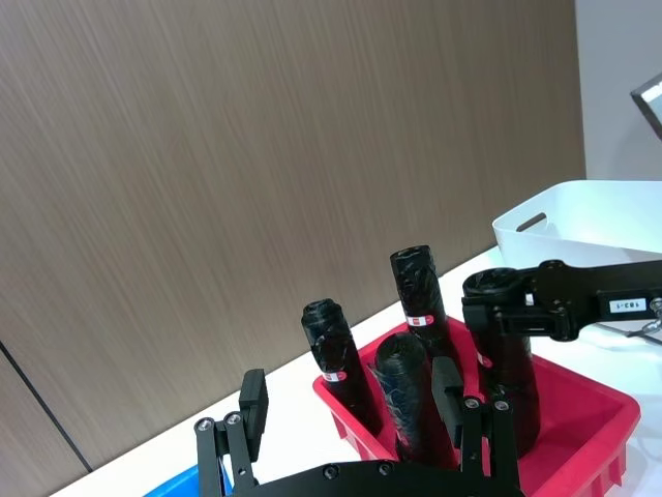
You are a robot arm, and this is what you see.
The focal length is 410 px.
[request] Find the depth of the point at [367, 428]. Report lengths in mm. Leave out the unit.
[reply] 431
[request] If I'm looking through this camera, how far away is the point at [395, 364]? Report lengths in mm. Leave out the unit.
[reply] 292
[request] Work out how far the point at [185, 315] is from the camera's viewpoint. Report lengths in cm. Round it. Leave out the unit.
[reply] 54
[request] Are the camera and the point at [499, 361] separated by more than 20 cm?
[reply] Yes.
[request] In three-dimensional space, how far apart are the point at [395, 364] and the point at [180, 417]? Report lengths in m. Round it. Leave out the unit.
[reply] 0.41
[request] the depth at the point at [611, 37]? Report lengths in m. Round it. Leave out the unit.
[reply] 0.72
